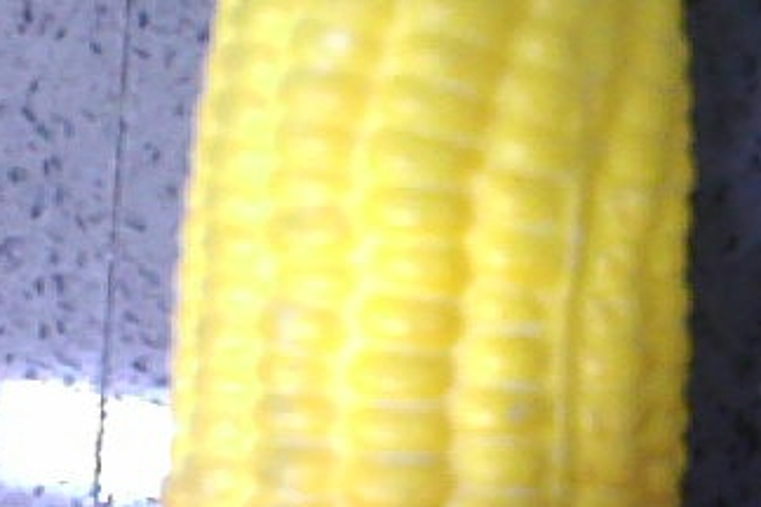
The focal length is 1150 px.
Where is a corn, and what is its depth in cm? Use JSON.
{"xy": [430, 362], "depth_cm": 8.6}
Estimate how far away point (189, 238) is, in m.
0.099
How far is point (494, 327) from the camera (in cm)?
8.7
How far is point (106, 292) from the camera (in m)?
0.140
